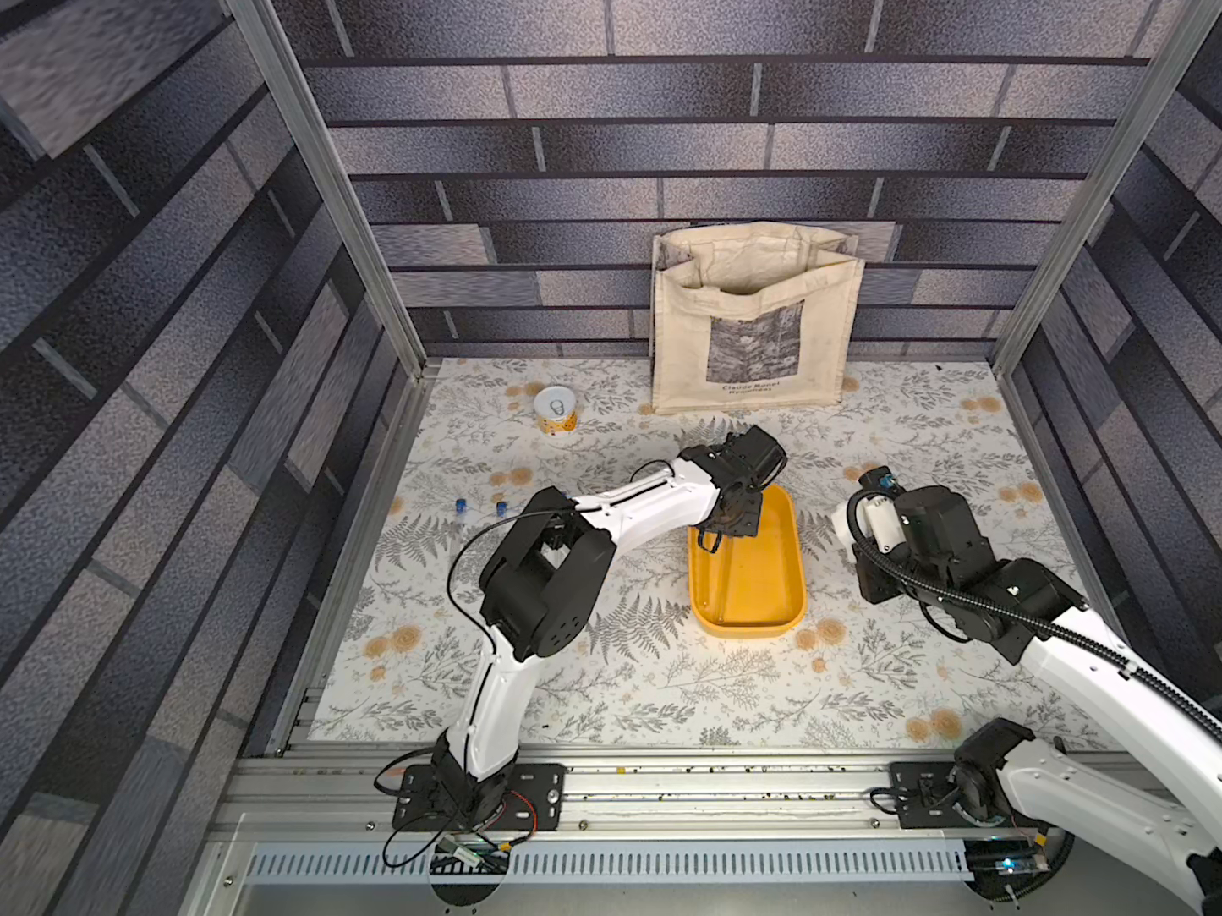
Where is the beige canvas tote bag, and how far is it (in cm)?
(753, 315), 95.0 cm
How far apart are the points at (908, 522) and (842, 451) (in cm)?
49.5
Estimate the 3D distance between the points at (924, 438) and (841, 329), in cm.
26.2
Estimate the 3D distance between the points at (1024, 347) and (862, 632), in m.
0.696
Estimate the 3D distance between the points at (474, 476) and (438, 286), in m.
0.364
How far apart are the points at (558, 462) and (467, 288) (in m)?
0.372
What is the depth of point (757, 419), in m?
1.140
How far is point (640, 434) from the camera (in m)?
1.118
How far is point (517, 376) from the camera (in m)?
1.215
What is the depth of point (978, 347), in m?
1.261
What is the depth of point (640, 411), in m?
1.157
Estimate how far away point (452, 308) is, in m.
1.192
